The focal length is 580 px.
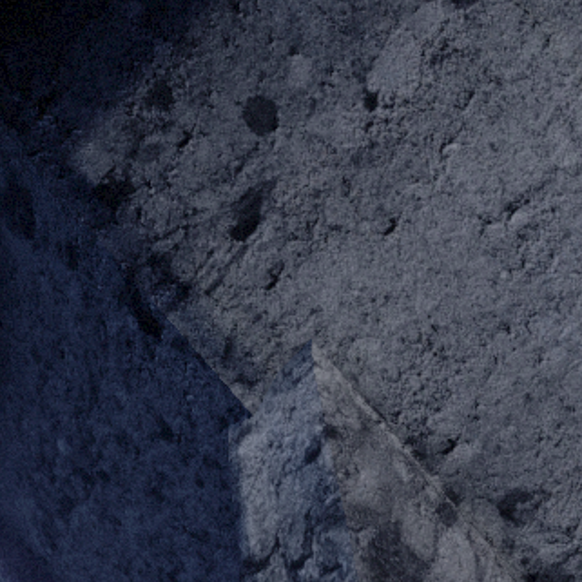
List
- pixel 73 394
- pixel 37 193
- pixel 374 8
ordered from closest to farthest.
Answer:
pixel 374 8 → pixel 37 193 → pixel 73 394

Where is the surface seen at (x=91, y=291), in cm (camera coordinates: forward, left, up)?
(317, 96, -3)

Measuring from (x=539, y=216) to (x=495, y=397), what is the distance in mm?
800

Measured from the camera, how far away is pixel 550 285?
237cm

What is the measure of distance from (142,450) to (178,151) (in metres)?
1.84

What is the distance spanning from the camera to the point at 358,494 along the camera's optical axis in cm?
202

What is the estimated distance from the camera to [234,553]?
3493 millimetres

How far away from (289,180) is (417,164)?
22.2 inches

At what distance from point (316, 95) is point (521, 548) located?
7.18 ft

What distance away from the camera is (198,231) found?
2.79 m

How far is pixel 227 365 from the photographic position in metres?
2.73

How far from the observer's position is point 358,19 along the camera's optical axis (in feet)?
8.67

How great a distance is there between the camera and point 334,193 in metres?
2.63

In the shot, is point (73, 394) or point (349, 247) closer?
point (349, 247)

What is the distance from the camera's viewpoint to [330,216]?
8.64 ft

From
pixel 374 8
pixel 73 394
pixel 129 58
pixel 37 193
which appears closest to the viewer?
pixel 374 8

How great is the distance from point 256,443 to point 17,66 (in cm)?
197

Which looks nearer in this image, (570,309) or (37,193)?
(570,309)

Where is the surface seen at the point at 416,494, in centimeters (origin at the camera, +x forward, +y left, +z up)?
(223, -51, -83)

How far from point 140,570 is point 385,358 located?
348cm

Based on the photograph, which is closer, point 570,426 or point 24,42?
point 570,426

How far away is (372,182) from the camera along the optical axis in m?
2.59

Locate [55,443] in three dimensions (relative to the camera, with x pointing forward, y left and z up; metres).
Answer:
(4.65, 1.73, -1.18)
